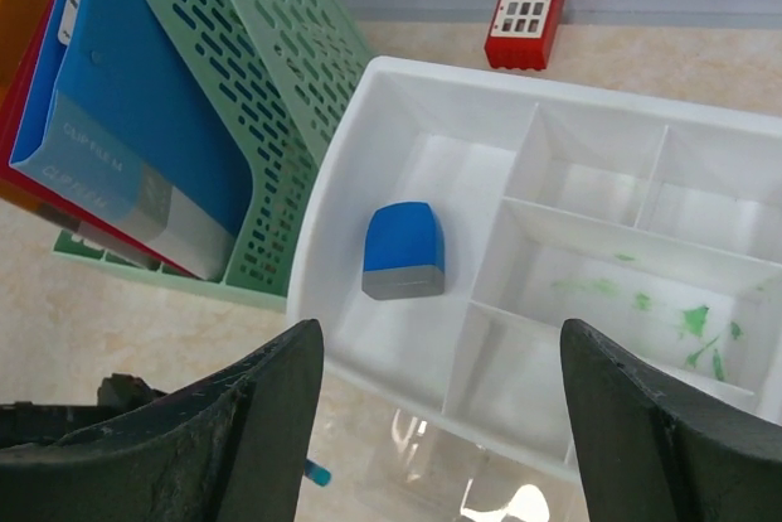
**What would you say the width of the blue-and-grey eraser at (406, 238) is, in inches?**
~2 in

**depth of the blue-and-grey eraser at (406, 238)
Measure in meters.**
~0.30 m

